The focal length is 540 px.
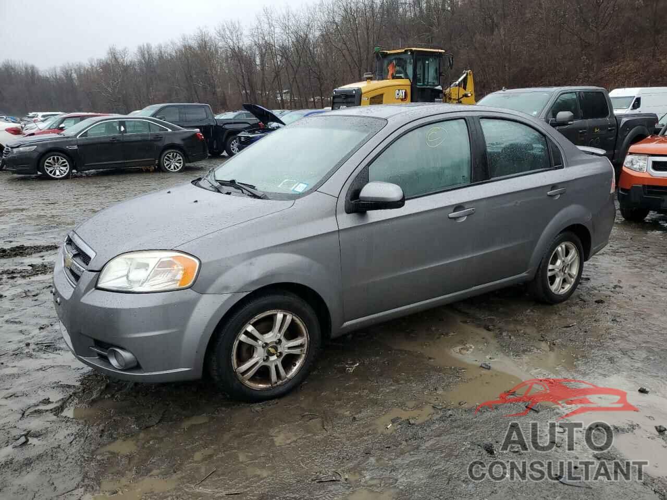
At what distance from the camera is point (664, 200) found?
7293mm

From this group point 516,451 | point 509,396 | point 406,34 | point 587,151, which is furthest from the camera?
point 406,34

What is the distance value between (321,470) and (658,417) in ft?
6.33

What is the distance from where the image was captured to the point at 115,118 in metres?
14.3

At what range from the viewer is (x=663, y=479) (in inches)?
100.0

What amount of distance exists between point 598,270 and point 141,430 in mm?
4836

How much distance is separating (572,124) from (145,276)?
8989 millimetres

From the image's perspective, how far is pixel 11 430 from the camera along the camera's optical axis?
2.99 meters

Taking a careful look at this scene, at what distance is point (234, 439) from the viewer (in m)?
2.89

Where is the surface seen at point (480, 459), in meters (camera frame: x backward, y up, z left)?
(-2.70, -1.05, -0.73)

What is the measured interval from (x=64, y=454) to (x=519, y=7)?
164ft

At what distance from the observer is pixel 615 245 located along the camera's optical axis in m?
6.80

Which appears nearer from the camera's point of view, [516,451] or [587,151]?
[516,451]

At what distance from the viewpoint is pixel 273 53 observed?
180 feet

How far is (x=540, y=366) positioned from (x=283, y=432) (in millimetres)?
1825

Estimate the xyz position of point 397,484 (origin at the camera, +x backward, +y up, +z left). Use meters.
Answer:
(-2.53, -1.10, -0.30)

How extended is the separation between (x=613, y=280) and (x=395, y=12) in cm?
5087

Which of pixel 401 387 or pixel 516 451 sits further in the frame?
pixel 401 387

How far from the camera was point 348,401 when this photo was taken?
3.24m

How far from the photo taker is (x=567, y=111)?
9.54 metres

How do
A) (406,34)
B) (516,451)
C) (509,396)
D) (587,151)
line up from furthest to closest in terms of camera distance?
(406,34) > (587,151) > (509,396) > (516,451)

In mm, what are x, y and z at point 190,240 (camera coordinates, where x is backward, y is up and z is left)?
(-2961, 50, 783)
